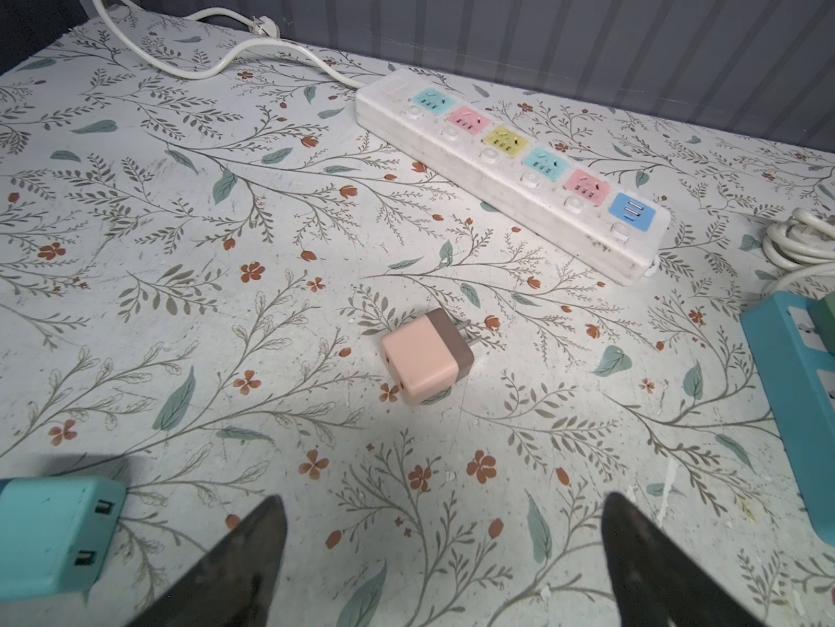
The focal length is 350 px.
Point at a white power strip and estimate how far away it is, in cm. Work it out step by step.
Position in the image: (594, 218)
Edges: (357, 91), (656, 254)
Size in the image = √((656 − 357)² + (254 − 91)²) = 341 px
Actual size ≈ 29.6 cm
Depth = focal length × actual size / size in the image = 350 × 29.6 / 341 = 30.4 cm
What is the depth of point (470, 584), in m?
0.17
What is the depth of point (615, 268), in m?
0.28
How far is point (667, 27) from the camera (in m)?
0.42
